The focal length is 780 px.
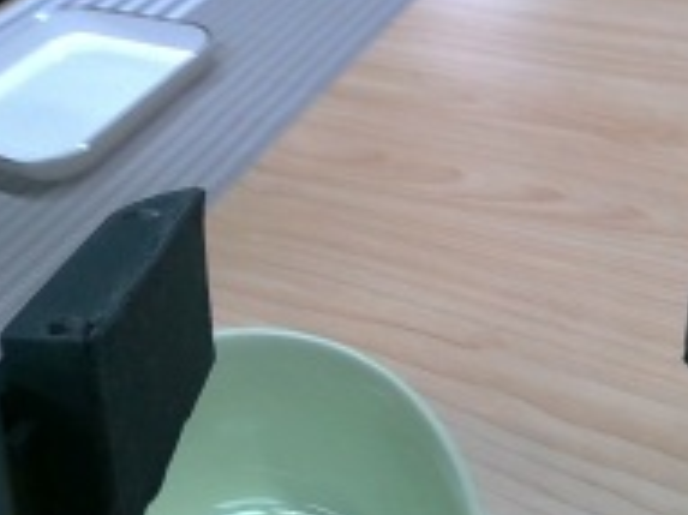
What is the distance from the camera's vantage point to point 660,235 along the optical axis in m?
0.324

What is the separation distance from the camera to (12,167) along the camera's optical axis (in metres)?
0.421

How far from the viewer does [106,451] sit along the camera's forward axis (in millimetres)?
74

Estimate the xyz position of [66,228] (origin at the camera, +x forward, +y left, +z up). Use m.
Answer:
(0.389, 0.135, 0.015)

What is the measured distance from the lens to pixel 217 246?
1.191 ft

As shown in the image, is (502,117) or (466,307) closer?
(466,307)

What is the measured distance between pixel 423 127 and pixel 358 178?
5.1 cm

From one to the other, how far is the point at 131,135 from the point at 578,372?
280 millimetres

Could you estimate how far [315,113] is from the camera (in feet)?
1.411

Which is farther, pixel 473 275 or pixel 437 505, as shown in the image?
pixel 473 275

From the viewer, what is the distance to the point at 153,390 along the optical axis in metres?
0.084

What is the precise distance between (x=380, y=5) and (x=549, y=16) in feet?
0.371

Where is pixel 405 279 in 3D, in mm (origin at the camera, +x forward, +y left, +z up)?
(331, -26, -9)

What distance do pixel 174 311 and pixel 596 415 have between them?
0.707 feet

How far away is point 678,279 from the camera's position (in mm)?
307

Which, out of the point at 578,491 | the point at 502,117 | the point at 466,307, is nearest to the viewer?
the point at 578,491

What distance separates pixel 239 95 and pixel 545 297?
0.229 meters

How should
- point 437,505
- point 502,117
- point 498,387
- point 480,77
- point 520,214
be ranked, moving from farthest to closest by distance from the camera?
point 480,77 > point 502,117 > point 520,214 > point 498,387 > point 437,505

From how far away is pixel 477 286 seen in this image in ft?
1.053

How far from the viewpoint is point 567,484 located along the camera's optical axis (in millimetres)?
256

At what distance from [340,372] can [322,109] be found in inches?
10.35

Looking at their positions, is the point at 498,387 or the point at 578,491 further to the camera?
the point at 498,387

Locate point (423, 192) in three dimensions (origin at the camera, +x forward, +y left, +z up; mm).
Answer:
(368, -38, 31)
